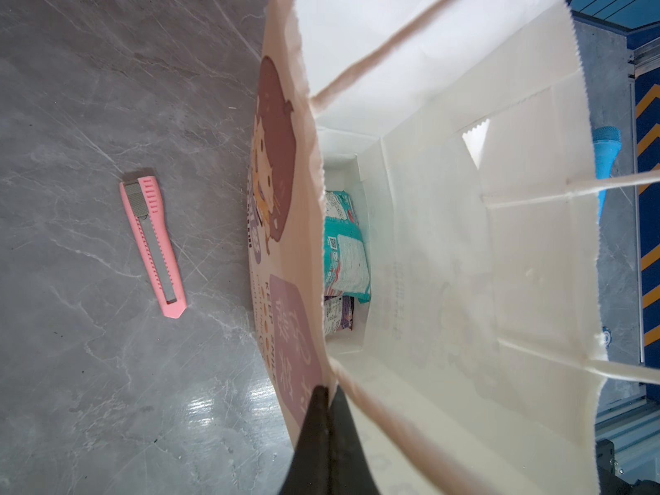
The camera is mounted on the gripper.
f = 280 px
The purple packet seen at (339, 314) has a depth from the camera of 33.3 centimetres.
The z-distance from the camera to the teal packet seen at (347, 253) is 29.1 centimetres.
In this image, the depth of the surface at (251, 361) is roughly 33.6 centimetres.
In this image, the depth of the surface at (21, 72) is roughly 26.3 centimetres.
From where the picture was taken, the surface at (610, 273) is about 57.2 centimetres away.
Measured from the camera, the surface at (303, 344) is 10.8 centimetres away.
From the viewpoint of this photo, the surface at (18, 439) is 26.7 centimetres away.
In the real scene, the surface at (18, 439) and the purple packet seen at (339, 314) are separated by 33.0 centimetres, point to point.
